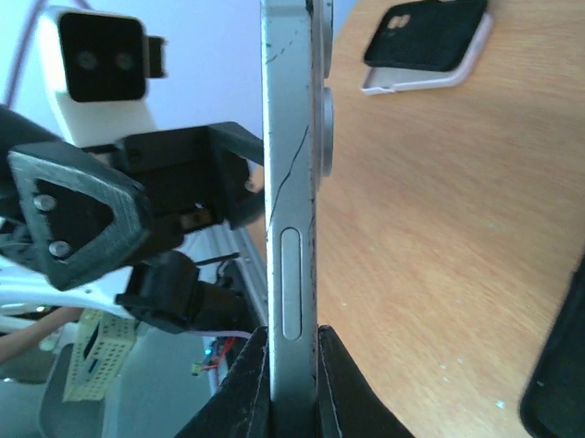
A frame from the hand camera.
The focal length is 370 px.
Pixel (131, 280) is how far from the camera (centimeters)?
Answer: 41.3
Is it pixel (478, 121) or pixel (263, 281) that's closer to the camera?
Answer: pixel (478, 121)
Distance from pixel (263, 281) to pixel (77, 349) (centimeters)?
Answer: 68.3
